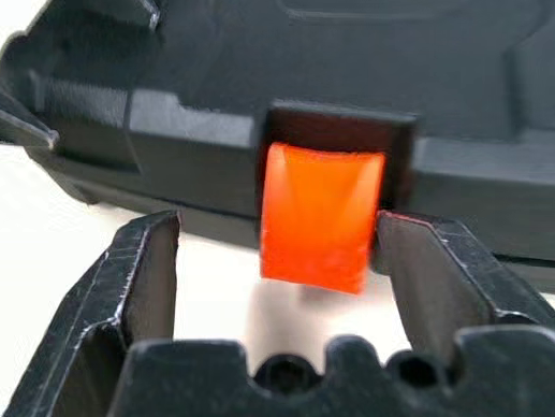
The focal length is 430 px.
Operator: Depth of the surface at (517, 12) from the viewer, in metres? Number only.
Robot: 0.129
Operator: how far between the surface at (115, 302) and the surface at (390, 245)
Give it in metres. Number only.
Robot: 0.072
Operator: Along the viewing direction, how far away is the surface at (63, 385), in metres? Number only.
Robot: 0.055
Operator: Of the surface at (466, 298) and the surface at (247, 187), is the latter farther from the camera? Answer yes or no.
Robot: Yes
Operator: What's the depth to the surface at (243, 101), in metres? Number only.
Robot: 0.115
